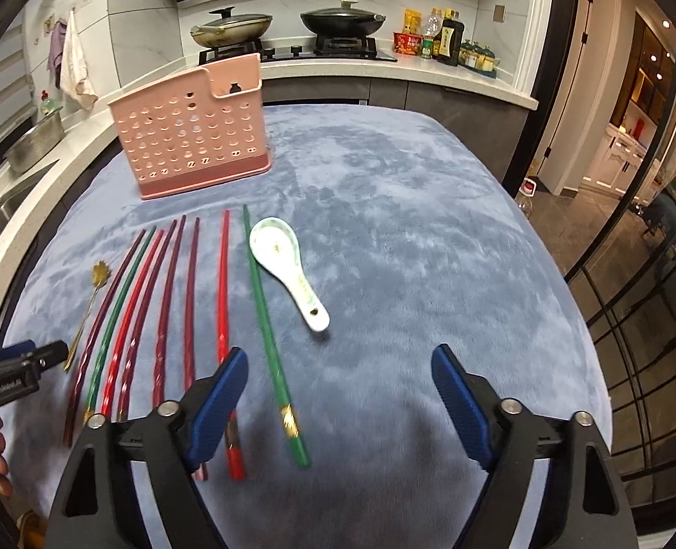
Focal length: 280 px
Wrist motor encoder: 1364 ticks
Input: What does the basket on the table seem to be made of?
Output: Pink plastic
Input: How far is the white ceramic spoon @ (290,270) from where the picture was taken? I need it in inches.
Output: 8.4 inches
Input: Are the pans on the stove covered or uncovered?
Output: Both pans on the stove are covered with lids.
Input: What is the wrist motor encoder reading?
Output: 1364 ticks
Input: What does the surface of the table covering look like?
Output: It has a mottled, cloudy pattern in shades of blue and grey.
